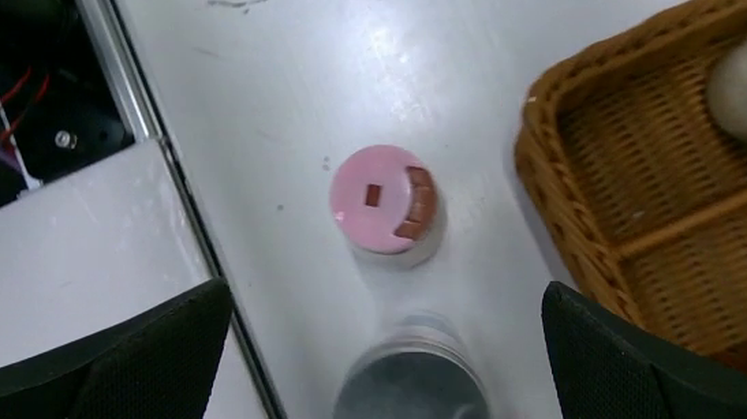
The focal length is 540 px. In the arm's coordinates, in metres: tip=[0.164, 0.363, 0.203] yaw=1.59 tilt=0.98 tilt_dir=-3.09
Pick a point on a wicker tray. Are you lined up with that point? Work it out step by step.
Wicker tray: pixel (676, 225)
Where the gripper would land if it went straight down: (413, 286)
Gap right in the picture ≈ 0.136 m
Gap up in the picture ≈ 0.031 m
Picture right, in the arm's axes = (cos(yaw), sin(yaw)) = (cos(1.59), sin(1.59)) = (-0.019, 1.000)
Picture up, in the arm's axes = (-sin(yaw), cos(yaw)) = (-1.000, -0.019)
Move = gap right × picture right + gap up × picture up = 0.136 × (-0.019, 1.000) + 0.031 × (-1.000, -0.019) = (-0.034, 0.135) m
Target = tip + move = (0.164, 0.363) + (-0.034, 0.135) = (0.130, 0.498) m
Length of the move = √((-0.034)² + 0.135²) = 0.139 m
Lined up (within 0.02 m)? 0.139 ≥ 0.02, so no
